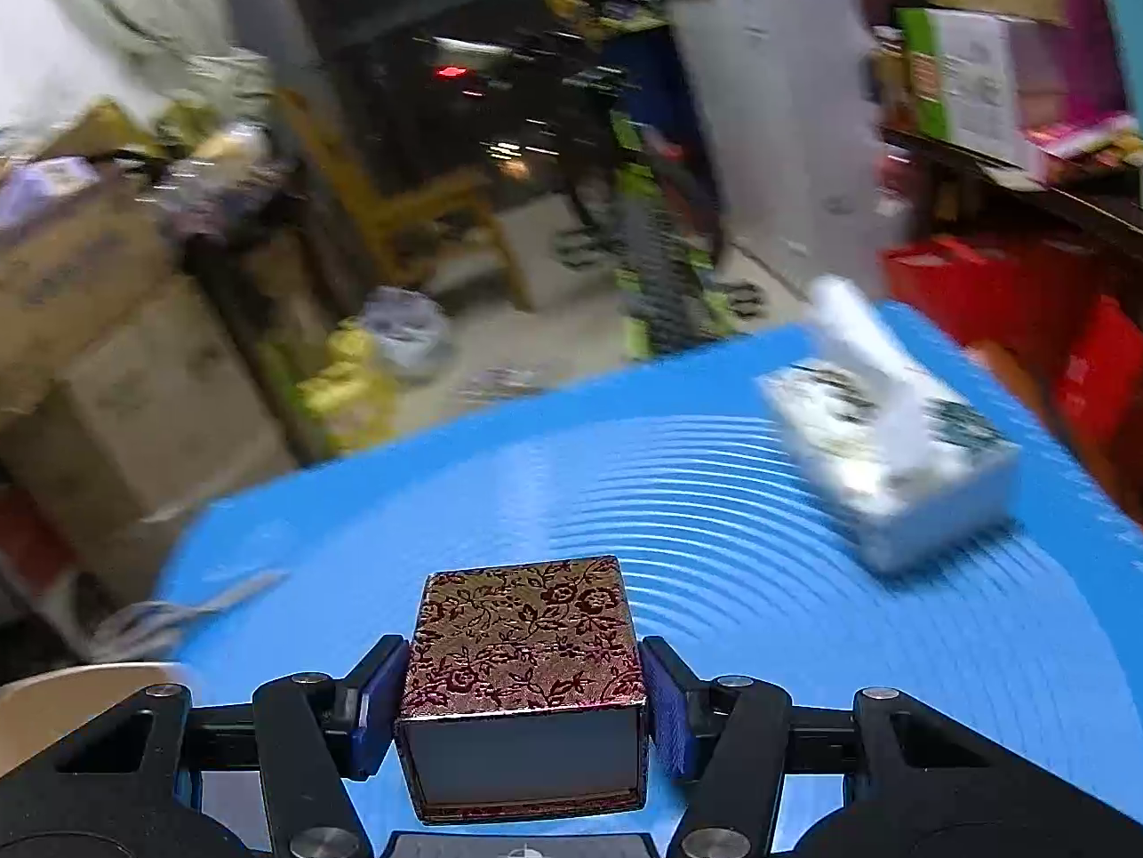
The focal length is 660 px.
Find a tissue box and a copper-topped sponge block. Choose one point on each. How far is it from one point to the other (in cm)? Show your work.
Tissue box: at (901, 523), depth ≈ 27.3 cm
Copper-topped sponge block: at (526, 696), depth ≈ 11.3 cm
Gap across the image ≈ 17.5 cm
Depth gap = 27.3 - 11.3 = 16.0 cm
Total distance = √(gap across the image² + depth gap²) = √(17.5² + 16.0²) = 23.7 cm
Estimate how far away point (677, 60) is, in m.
1.580
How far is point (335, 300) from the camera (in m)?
1.753
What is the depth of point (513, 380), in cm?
154.3
